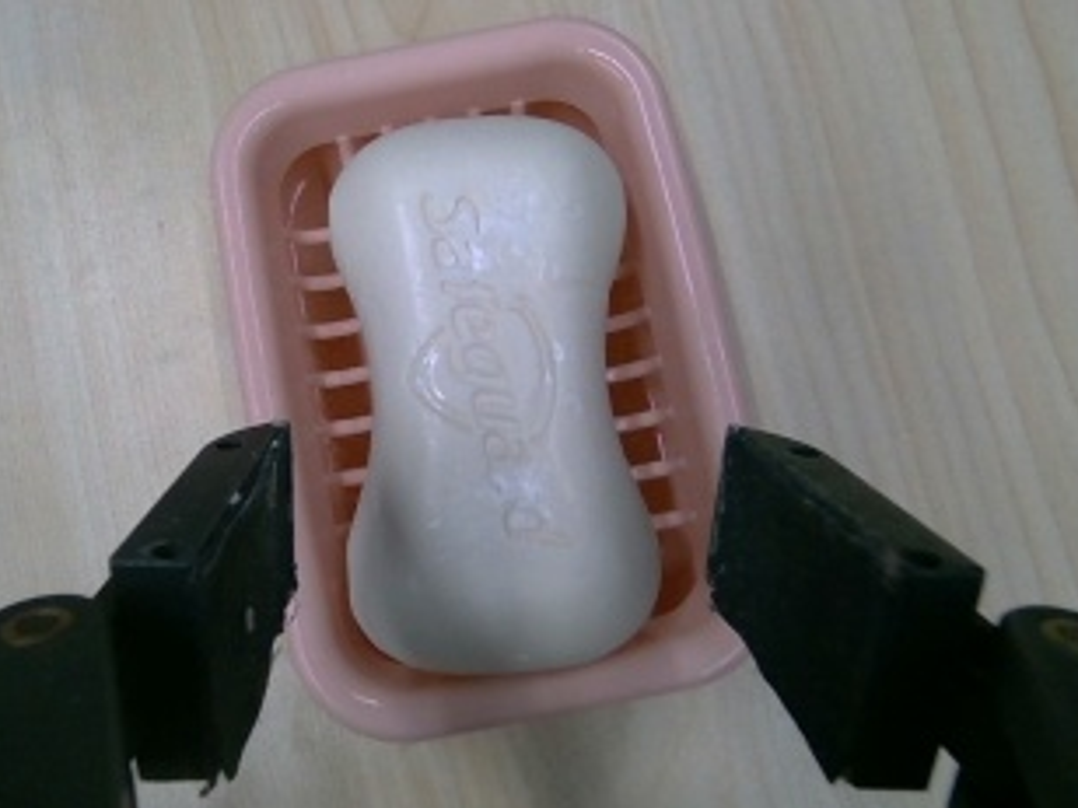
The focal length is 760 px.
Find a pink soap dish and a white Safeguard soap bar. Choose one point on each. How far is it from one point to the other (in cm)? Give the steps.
Pink soap dish: at (561, 71), depth ≈ 14.5 cm
White Safeguard soap bar: at (505, 568), depth ≈ 11.5 cm
Gap across the image ≈ 9.0 cm
Depth gap = 14.5 − 11.5 = 3.0 cm
Straight-line distance = √(gap across the image² + depth gap²) = √(9.0² + 3.0²) = 9.5 cm
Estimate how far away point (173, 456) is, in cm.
16.7
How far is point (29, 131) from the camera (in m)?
0.18
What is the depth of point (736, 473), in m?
0.09
